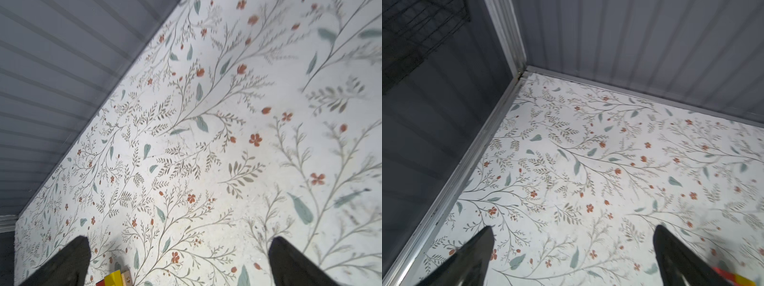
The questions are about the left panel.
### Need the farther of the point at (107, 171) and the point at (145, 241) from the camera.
point at (107, 171)

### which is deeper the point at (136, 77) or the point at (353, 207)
point at (136, 77)

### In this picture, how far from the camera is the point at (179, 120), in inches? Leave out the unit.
13.2

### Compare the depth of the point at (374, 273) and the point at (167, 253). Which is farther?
point at (167, 253)

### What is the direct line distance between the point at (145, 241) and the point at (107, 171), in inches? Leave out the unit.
7.2

